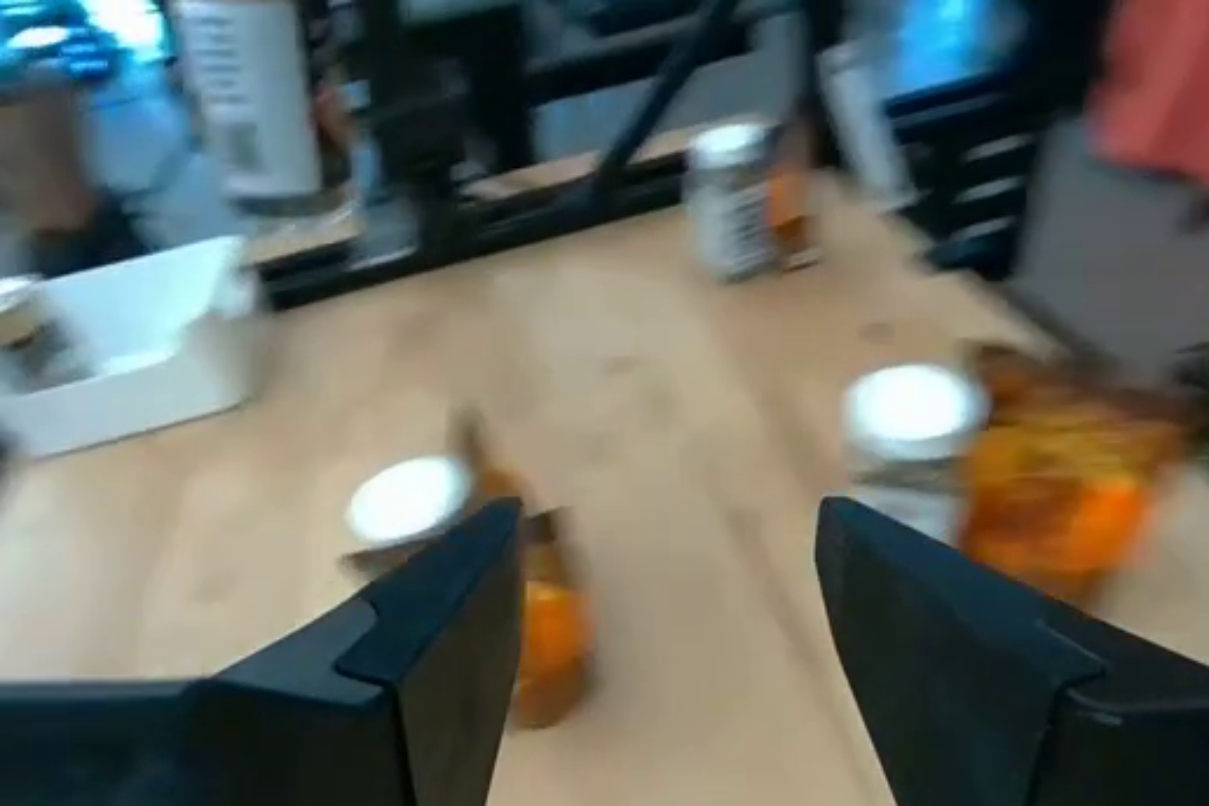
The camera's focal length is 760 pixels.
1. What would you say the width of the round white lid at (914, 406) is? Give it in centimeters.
5.1 centimeters
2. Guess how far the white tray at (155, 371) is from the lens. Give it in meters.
0.530 meters
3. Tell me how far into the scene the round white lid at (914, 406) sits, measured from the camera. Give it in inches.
11.6 inches
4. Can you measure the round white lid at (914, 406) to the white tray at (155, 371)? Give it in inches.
19.5 inches
